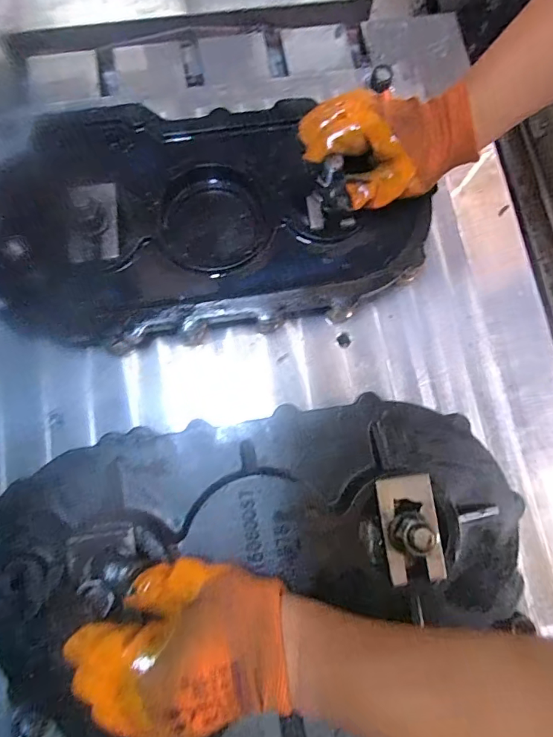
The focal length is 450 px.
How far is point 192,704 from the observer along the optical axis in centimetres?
23.6

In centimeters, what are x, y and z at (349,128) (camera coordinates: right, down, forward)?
(5.9, -19.4, 36.3)

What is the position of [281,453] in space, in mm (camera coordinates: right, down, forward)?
(4, 68, 357)

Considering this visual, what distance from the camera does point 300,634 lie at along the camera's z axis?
0.814ft

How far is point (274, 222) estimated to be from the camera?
0.417 meters

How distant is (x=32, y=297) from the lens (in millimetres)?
390

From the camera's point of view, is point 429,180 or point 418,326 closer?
point 429,180

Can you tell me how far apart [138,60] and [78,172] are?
0.218 meters

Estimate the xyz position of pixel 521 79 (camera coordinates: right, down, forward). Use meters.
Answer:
(0.178, -0.211, 0.327)

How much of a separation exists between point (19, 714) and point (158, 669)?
0.649ft

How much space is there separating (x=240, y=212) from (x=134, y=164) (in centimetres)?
10.8

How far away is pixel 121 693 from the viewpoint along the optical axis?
0.753ft

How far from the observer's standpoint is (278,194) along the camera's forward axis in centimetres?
42.2

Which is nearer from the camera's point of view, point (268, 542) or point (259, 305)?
point (268, 542)

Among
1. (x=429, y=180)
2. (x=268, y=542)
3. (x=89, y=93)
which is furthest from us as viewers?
(x=89, y=93)

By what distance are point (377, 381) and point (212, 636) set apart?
0.257 m

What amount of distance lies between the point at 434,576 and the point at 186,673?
0.176m

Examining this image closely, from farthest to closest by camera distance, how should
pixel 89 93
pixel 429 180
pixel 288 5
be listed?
pixel 288 5, pixel 89 93, pixel 429 180

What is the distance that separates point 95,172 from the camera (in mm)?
414

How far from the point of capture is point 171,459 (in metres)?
0.356

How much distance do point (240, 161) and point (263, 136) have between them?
0.033 meters

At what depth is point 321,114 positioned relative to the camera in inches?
15.06
